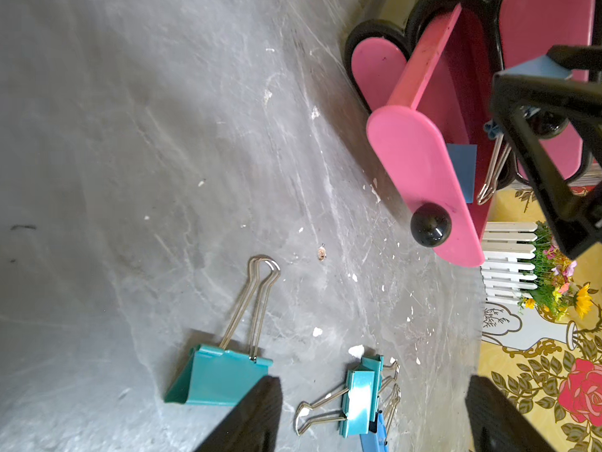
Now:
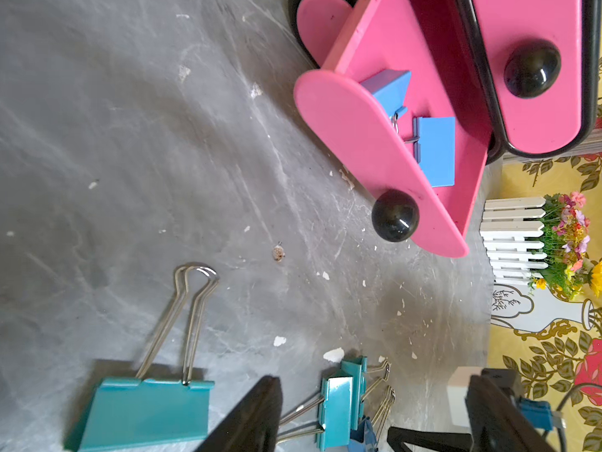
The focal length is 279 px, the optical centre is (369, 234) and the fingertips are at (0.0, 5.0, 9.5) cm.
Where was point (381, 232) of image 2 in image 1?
[419, 238]
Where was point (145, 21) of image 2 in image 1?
[246, 54]
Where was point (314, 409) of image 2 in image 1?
[339, 399]
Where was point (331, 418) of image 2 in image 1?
[354, 407]
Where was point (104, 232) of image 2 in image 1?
[205, 223]
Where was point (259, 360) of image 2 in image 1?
[301, 347]
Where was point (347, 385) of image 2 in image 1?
[369, 378]
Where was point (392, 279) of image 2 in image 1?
[404, 287]
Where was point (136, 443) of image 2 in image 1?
[217, 402]
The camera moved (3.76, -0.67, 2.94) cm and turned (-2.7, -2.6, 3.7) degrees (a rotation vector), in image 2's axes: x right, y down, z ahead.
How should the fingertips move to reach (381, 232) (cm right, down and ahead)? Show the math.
Match in image 1: (419, 238)
Lens distortion: small
Corrected for the turn = (419, 238) rotated by (2.7, 2.6, -3.7) degrees = (432, 221)
Shift in x = 432 − 381 = 51 px
Pixels from centre = 432 − 369 = 63 px
Depth = (focal length × move right − pixels from centre × move ahead) / shift = (279 × 3.76 − 63 × 2.94) / 51 = (1049.04 − 185.22) / 51 = 863.82 / 51 = 16.9 cm
Right of the camera = (x − centre x) × depth / focal length = (381 − 369) × 16.9 / 279 = 0.7 cm
Down from the camera = (y − centre y) × depth / focal length = (232 − 234) × 16.9 / 279 = -0.1 cm
From the fingertips = (right, down, depth) − fingertips = (0.7, -0.1, 16.9) − (0.0, 5.0, 9.5) = (0.7, -5.1, 7.4) cm
Is that point where the fingertips would close? no
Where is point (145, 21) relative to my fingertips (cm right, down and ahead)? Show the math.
Match in image 1: (246, 54)
Lens distortion: small
Corrected for the turn = (246, 54) rotated by (2.7, 2.6, -3.7) degrees = (245, 47)
Shift in x = 245 − 145 = 100 px
Pixels from centre = 245 − 369 = -124 px
Depth = (focal length × move right − pixels from centre × move ahead) / shift = (279 × 3.76 − (-124) × 2.94) / 100 = (1049.04 − (-364.56)) / 100 = 1413.6 / 100 = 14.1 cm
Right of the camera ≈ -11.3 cm
Down from the camera ≈ -10.0 cm
From the fingertips = (right, down, depth) − fingertips = (-11.3, -10.0, 14.1) − (0.0, 5.0, 9.5) = (-11.3, -15.0, 4.6) cm
Is that point where the fingertips would close? no
